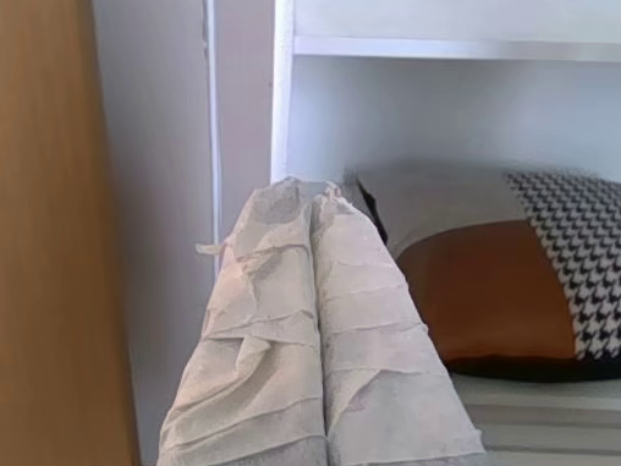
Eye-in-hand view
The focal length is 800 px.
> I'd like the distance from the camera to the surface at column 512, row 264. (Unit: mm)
Approx. 1031 mm
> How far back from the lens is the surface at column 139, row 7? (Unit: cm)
Approx. 59.0 cm
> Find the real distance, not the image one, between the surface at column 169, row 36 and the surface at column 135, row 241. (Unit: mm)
Approx. 202 mm
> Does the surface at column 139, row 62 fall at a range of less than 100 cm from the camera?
Yes
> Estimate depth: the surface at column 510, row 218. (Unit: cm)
Approx. 111.3 cm
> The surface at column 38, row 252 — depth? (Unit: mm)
Approx. 573 mm
